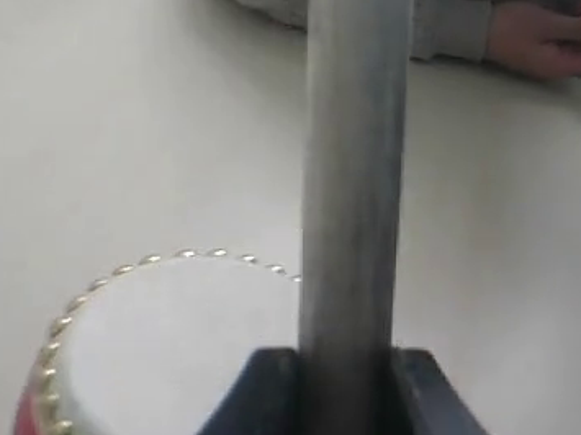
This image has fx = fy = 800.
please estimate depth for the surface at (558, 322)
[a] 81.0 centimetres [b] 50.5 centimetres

b

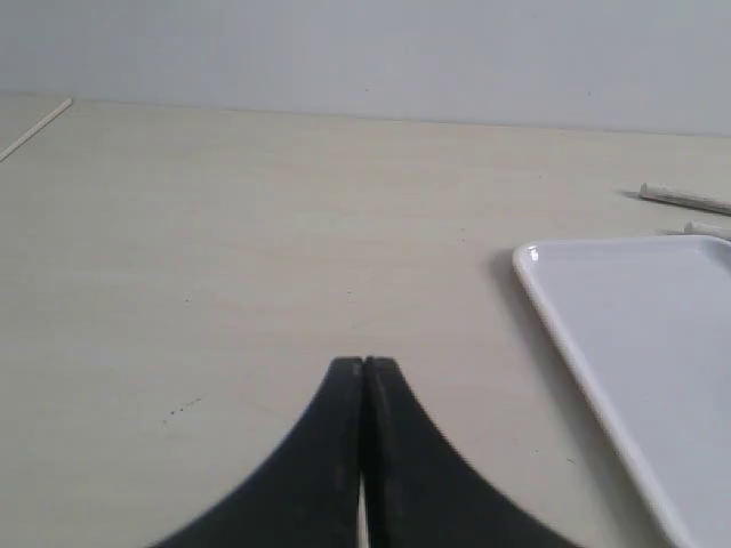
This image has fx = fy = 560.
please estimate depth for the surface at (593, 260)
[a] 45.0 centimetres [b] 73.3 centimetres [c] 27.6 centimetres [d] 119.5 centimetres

a

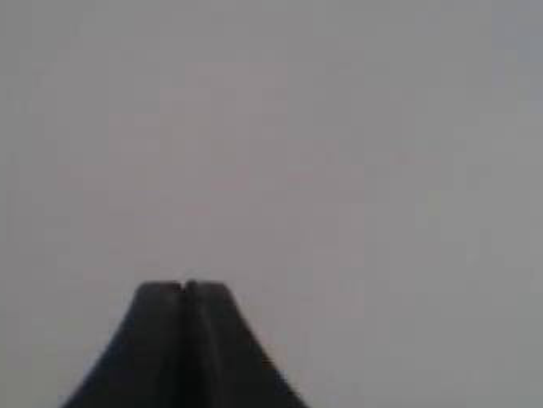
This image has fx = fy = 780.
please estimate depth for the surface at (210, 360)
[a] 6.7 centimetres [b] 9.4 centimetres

b

